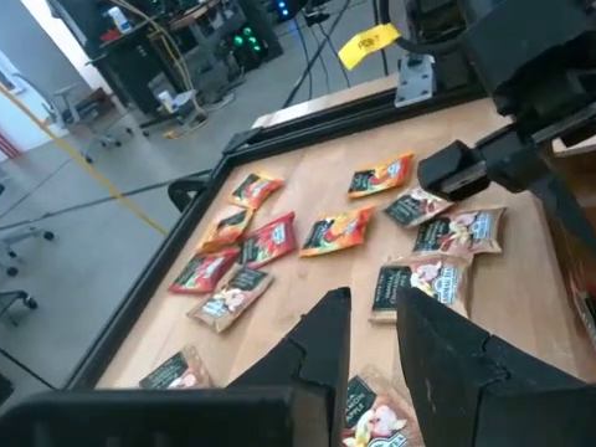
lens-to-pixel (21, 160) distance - 5.7 m
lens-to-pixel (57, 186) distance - 4.6 m
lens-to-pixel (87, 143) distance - 5.2 m
